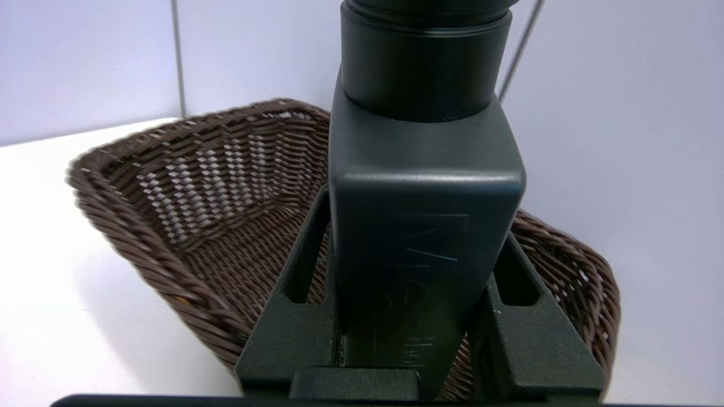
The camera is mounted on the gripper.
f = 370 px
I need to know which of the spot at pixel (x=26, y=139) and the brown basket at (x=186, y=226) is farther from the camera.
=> The spot at pixel (x=26, y=139).
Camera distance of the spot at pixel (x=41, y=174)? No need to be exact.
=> 37 cm.
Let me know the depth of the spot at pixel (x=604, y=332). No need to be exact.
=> 19 cm.
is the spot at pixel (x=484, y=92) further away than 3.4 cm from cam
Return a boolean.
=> True
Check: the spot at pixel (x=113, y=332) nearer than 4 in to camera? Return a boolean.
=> False
